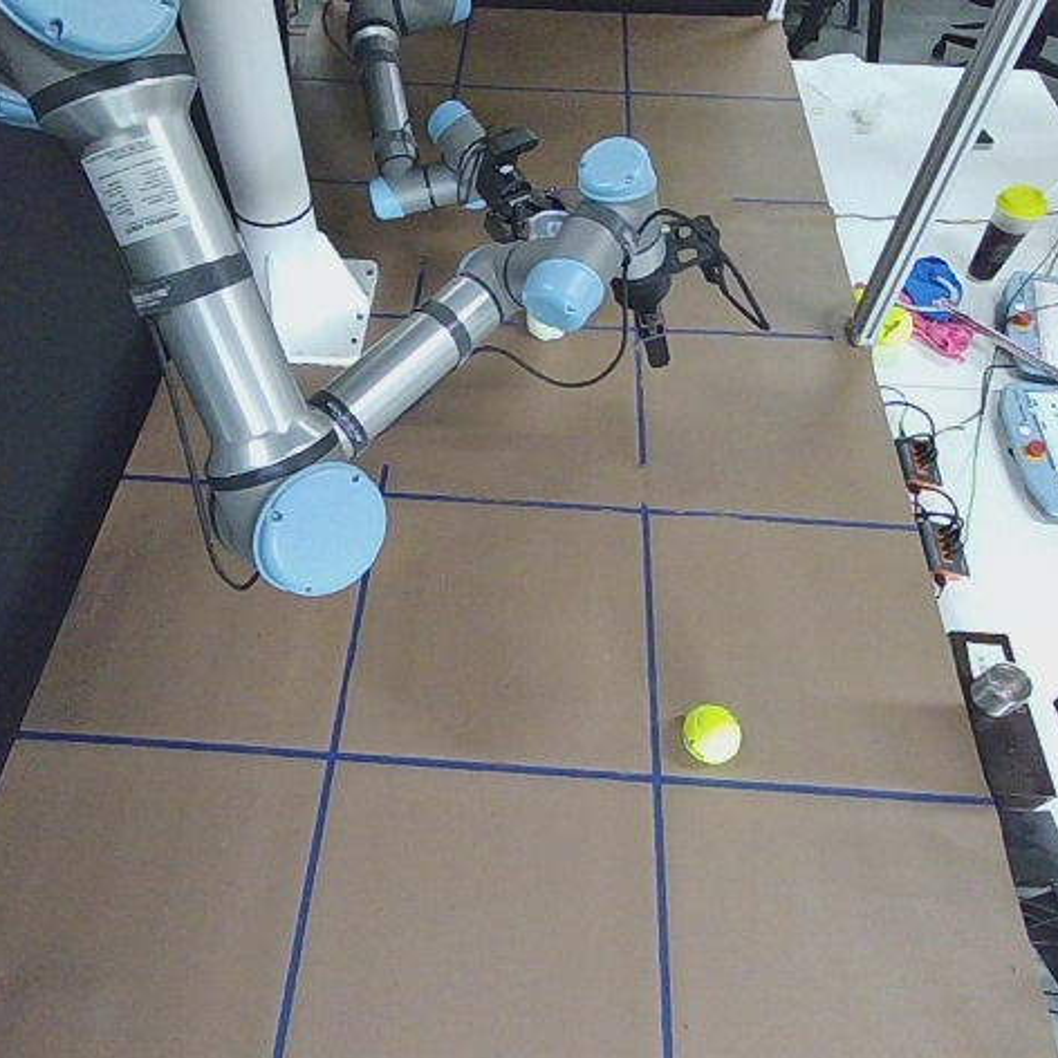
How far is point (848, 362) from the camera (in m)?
1.412
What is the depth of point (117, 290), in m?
1.398
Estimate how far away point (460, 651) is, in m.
1.099
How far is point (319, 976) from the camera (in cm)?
88.5
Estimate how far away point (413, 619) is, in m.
1.130
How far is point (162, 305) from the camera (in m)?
0.626
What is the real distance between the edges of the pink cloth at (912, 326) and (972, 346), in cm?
11.7
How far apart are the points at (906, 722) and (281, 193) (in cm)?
113.8
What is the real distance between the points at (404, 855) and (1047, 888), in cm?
79.5
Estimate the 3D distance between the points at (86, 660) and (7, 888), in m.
0.281
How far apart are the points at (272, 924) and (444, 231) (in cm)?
125.1
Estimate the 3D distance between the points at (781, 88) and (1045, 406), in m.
0.998
